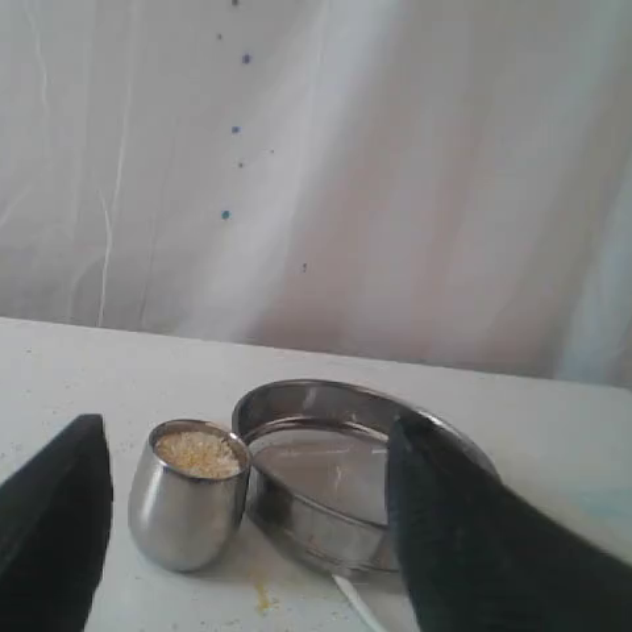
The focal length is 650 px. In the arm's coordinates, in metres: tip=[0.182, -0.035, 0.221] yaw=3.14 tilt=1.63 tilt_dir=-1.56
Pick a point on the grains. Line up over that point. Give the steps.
Grains: pixel (199, 454)
Spot straight below the gripper: below the picture
Error right in the picture ≈ 0.018 m
Error up in the picture ≈ 0.260 m
Picture right, in the arm's axes = (cos(yaw), sin(yaw)) = (cos(3.14), sin(3.14)) = (-1.000, 0.002)
Picture up, in the arm's axes = (-sin(yaw), cos(yaw)) = (-0.002, -1.000)
Move = error right × picture right + error up × picture up = 0.018 × (-1.000, 0.002) + 0.260 × (-0.002, -1.000) = (-0.019, -0.260) m
Goal = tip + move = (0.182, -0.035) + (-0.019, -0.260) = (0.163, -0.295) m
Distance to move = √((-0.019)² + (-0.260)²) = 0.261 m
Lined up to begin with (within 0.02 m)? 0.261 ≥ 0.02, so no
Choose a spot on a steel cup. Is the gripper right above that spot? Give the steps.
Steel cup: pixel (187, 515)
Spot straight below the gripper: below the picture
Error right in the picture ≈ 0.017 m
Error up in the picture ≈ 0.220 m
Picture right, in the arm's axes = (cos(yaw), sin(yaw)) = (cos(3.14), sin(3.14)) = (-1.000, 0.002)
Picture up, in the arm's axes = (-sin(yaw), cos(yaw)) = (-0.002, -1.000)
Move = error right × picture right + error up × picture up = 0.017 × (-1.000, 0.002) + 0.220 × (-0.002, -1.000) = (-0.017, -0.220) m
Goal = tip + move = (0.182, -0.035) + (-0.017, -0.220) = (0.165, -0.255) m
Distance to move = √((-0.017)² + (-0.220)²) = 0.221 m
Lined up (within 0.02 m)? 0.221 ≥ 0.02, so no
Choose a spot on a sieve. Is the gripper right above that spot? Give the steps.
Sieve: pixel (335, 489)
Spot straight below the gripper: below the picture
Error right in the picture ≈ 0.140 m
Error up in the picture ≈ 0.351 m
Picture right, in the arm's axes = (cos(yaw), sin(yaw)) = (cos(3.14), sin(3.14)) = (-1.000, 0.002)
Picture up, in the arm's axes = (-sin(yaw), cos(yaw)) = (-0.002, -1.000)
Move = error right × picture right + error up × picture up = 0.140 × (-1.000, 0.002) + 0.351 × (-0.002, -1.000) = (-0.141, -0.351) m
Goal = tip + move = (0.182, -0.035) + (-0.141, -0.351) = (0.041, -0.386) m
Distance to move = √((-0.141)² + (-0.351)²) = 0.378 m
Lined up (within 0.02 m)? 0.378 ≥ 0.02, so no
